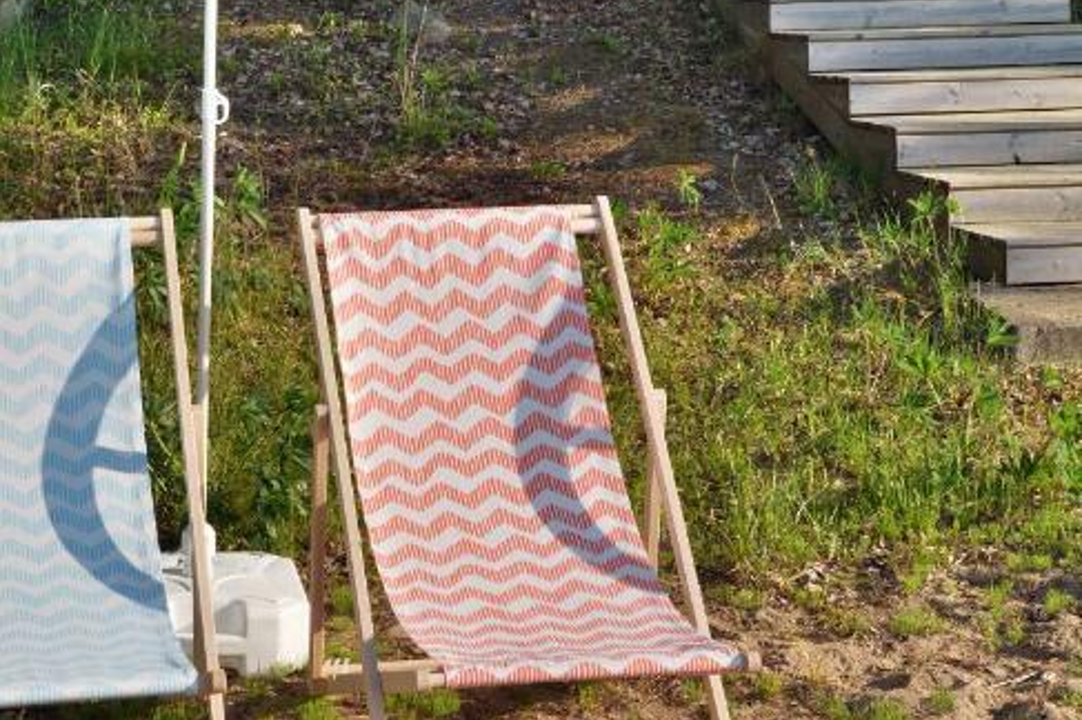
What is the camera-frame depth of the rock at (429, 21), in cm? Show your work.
Opposite edges: (398, 13), (454, 30)
True span across the view ≈ 24.9 cm
Span in pixels = √((454 − 398)² + (30 − 13)²) = 59 px
Focal length ≈ 2050 px
Distance = focal length × true span / span in pixels = 2050 × 24.9 / 59 = 865.2 cm
